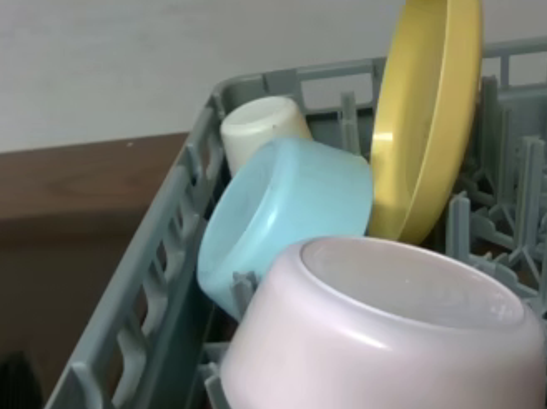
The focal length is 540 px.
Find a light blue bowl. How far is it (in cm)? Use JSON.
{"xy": [285, 215], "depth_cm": 25.6}
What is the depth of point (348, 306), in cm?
16.4
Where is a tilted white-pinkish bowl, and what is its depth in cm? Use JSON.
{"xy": [391, 356], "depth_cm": 15.2}
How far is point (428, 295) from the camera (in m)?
0.182
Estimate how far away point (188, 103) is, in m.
0.629
